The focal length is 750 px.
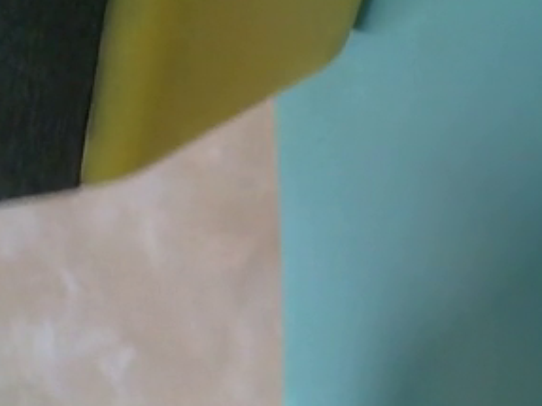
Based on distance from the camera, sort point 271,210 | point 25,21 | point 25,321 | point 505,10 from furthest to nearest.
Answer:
point 25,321, point 271,210, point 505,10, point 25,21

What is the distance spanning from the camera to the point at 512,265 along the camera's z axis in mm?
87

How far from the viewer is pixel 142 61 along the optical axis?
0.06 m

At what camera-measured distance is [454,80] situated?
8.8cm

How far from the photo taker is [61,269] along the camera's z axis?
0.16 meters

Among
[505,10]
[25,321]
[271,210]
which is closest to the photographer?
[505,10]

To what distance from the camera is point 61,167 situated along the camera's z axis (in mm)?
68

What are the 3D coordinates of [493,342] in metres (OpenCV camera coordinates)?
(0.028, 0.017, 0.091)

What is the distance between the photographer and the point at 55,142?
0.07m

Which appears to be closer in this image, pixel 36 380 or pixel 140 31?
pixel 140 31

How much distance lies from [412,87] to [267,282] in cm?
4.1

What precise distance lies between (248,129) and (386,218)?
0.03m

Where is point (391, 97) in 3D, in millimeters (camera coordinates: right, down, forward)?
(15, -13, 94)

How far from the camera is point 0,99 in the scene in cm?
6.3

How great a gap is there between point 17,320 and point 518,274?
5.25 inches

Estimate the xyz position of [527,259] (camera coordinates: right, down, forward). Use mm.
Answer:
(30, 7, 86)

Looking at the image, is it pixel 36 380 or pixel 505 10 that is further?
pixel 36 380

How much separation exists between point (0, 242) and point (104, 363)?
0.146 ft

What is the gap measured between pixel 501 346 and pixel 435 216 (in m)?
0.02

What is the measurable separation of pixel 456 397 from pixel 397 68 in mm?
43

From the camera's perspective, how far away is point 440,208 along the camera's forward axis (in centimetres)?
9.3

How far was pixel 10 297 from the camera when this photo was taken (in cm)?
18.3
